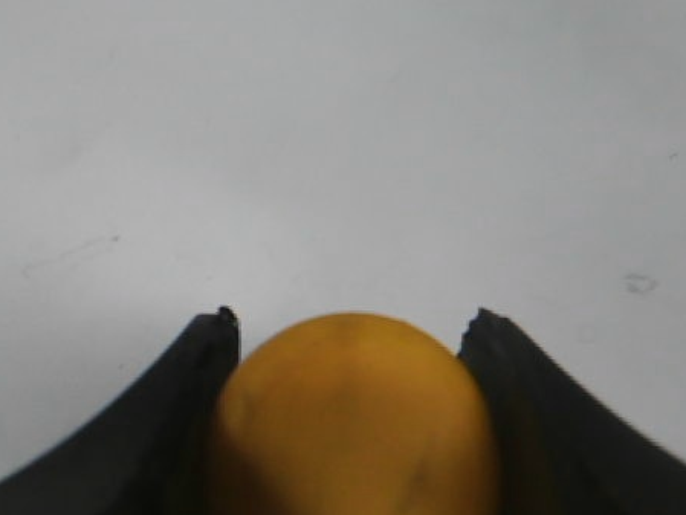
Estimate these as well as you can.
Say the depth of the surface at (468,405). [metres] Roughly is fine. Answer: 0.11 m
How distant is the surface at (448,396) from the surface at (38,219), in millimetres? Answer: 137 mm
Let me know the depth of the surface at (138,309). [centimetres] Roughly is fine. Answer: 20 cm
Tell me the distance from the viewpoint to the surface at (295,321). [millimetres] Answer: 206 mm
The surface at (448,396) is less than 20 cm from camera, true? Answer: Yes
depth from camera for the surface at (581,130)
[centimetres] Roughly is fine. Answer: 23 cm
